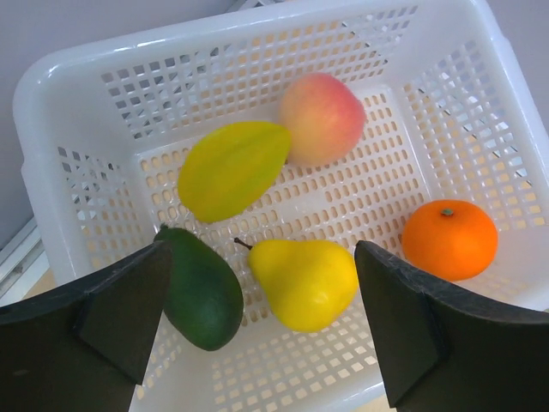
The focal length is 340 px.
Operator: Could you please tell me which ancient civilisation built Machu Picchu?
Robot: The Inca
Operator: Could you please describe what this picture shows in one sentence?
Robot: A dark two-fingered gripper is positioned over a white plastic basket holding five fruit-like items: a yellow pear, an orange, a pinkish peach, a dark green avocado-shaped fruit and a ridged yellow-green fruit.
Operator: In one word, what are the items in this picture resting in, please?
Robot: Basket
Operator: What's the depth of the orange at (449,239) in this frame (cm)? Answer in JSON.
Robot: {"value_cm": 26.2}
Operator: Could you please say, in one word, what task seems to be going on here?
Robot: Grasping
